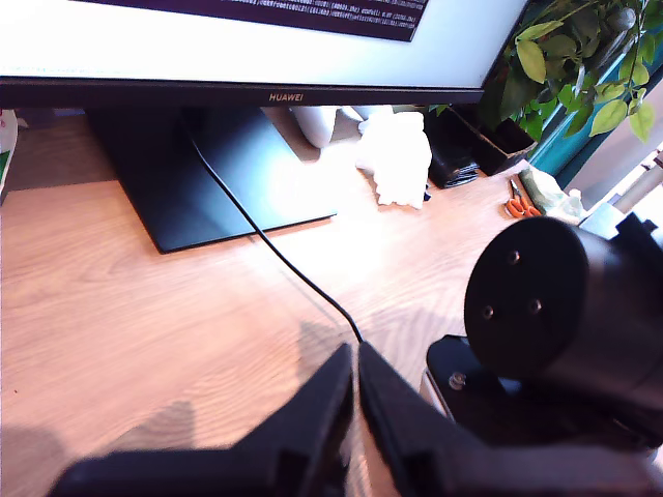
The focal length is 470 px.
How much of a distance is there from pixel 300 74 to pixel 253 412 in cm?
24.7

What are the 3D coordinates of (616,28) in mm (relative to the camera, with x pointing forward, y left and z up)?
(584, -341, 287)

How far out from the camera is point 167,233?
372 millimetres

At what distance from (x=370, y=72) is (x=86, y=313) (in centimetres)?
28.8

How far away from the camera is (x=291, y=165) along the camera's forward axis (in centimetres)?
49.9

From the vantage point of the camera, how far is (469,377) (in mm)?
203

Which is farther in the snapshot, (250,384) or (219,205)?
(219,205)

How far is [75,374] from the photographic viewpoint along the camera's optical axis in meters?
0.281

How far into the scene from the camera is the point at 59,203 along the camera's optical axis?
0.356 metres

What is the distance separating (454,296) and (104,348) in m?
0.319

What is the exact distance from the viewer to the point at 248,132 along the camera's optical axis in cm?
50.5

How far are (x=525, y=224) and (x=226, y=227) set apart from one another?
0.912 ft

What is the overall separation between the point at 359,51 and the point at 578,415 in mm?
304

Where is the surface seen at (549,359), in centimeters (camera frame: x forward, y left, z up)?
(15.6, -6.8, -3.4)

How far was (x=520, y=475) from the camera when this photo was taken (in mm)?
54

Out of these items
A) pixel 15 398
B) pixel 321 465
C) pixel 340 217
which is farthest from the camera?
pixel 340 217

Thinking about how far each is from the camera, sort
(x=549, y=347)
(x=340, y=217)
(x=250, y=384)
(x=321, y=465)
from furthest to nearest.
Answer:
(x=340, y=217), (x=250, y=384), (x=549, y=347), (x=321, y=465)

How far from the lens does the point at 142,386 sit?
0.957 ft

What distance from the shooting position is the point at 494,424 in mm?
186

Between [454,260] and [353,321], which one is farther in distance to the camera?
[454,260]

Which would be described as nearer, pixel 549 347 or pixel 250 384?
pixel 549 347

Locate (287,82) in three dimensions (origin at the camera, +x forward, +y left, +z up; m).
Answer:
(0.352, 0.042, 0.132)

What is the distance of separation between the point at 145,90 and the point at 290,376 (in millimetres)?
212
